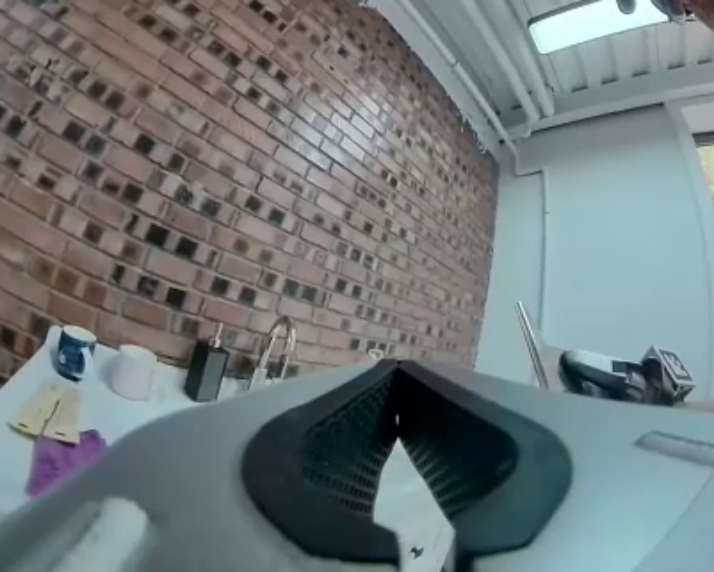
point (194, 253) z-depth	64.0 cm
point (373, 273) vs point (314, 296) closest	point (314, 296)
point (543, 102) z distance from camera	122.6 cm
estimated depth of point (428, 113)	117.3 cm
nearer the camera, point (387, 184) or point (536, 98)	point (387, 184)
